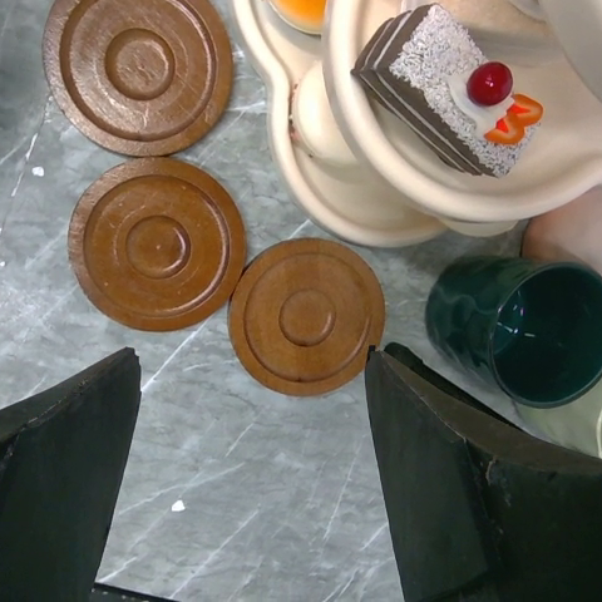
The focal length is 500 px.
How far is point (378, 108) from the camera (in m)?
0.197
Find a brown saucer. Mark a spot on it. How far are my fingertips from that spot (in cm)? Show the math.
Where the fingertips would meet: at (251, 359), depth ≈ 14.9 cm
Brown saucer: at (157, 232), depth ≈ 31.2 cm
Forward = object depth - fingertip depth = 31.2 - 14.9 = 16.3 cm
Right of the fingertips ≈ -6.5 cm
Down from the fingertips ≈ -6.0 cm
Total distance = sqrt(forward^2 + right^2 + down^2) = sqrt(16.3^2 + (-6.5)^2 + (-6.0)^2) = 18.5 cm
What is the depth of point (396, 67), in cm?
15.9
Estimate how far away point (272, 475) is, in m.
0.361
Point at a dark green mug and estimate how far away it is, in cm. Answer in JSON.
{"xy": [528, 325], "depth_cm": 35.9}
